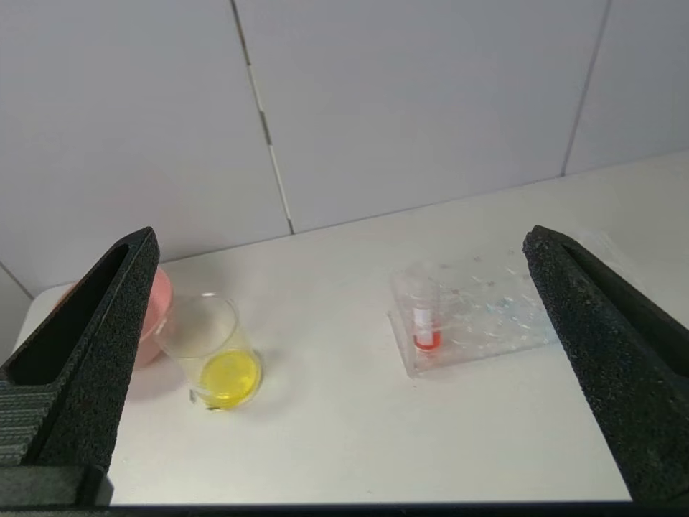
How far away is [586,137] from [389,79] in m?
0.30

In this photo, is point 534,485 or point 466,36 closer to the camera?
point 534,485

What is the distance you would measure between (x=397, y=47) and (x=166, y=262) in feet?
1.39

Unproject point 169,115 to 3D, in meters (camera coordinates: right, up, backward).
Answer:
(-0.197, 0.161, -0.506)

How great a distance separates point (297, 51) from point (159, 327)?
1.070ft

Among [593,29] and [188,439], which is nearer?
[188,439]

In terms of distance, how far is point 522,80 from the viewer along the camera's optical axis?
1.842ft

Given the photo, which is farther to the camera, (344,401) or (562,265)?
(344,401)

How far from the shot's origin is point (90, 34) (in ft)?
1.42

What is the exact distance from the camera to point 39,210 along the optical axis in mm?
558

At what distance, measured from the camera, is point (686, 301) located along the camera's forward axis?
1.764ft

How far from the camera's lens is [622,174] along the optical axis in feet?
2.26

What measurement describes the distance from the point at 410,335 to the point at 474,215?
8.68 inches

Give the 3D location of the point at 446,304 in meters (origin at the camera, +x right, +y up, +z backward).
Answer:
(0.121, -0.055, -0.565)

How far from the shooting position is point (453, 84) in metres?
0.55

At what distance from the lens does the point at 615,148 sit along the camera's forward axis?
67.0cm

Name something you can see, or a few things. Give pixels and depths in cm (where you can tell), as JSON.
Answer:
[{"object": "beaker", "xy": [212, 352]}, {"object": "red-tipped tube", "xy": [425, 327], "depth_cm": 47.1}, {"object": "clear rack", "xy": [478, 337]}]

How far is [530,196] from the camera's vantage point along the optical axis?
0.68 meters
